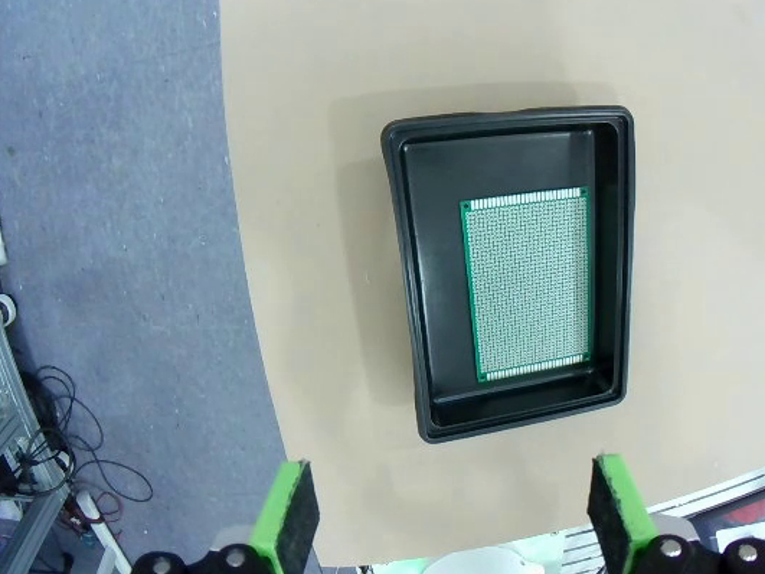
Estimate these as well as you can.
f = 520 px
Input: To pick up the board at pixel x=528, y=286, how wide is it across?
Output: My estimate is 80mm.
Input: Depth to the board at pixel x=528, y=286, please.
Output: Roughly 321mm.
